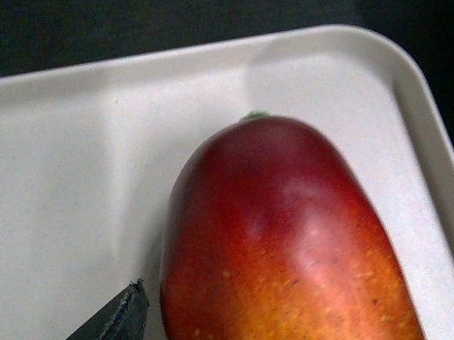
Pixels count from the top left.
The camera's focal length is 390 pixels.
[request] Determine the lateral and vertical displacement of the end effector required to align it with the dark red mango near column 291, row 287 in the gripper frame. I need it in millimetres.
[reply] left: 4 mm, up: 14 mm
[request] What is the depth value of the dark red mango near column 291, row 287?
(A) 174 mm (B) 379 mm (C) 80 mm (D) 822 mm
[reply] C
